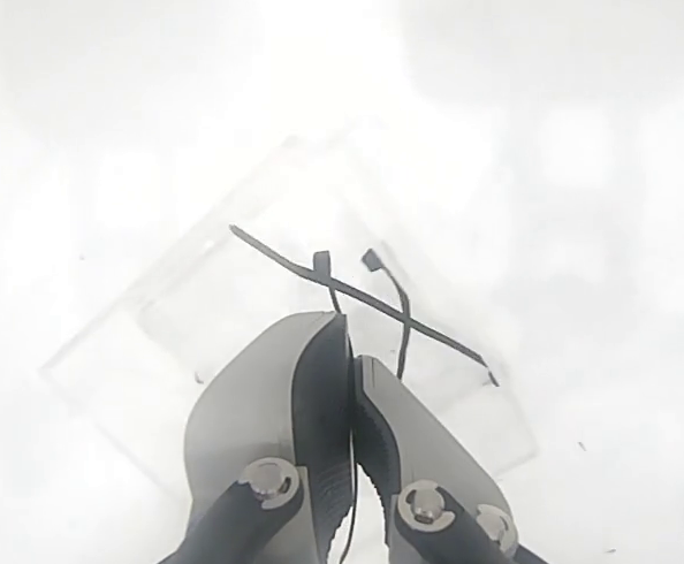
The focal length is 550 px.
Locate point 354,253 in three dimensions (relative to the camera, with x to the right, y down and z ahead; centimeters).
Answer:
(0.4, -0.8, 16.8)

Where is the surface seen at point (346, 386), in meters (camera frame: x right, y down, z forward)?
(0.001, 0.023, 0.122)

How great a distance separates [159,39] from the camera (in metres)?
0.161

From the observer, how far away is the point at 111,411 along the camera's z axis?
19.9 centimetres

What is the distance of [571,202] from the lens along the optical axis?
154 millimetres

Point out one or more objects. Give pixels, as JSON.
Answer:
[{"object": "clear tray", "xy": [128, 334]}]

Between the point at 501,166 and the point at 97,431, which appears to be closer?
the point at 501,166

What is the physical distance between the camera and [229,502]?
0.265ft

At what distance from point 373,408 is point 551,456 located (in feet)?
0.311

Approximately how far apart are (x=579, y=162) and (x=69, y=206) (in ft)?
0.499

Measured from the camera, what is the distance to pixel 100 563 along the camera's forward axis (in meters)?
0.224

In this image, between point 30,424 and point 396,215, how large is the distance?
0.527ft

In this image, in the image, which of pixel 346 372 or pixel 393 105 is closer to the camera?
pixel 346 372

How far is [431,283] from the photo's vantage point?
16.7cm

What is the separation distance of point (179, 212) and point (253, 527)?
0.383 ft

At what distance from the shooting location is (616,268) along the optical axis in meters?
0.156

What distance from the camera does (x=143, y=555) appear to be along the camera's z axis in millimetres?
218
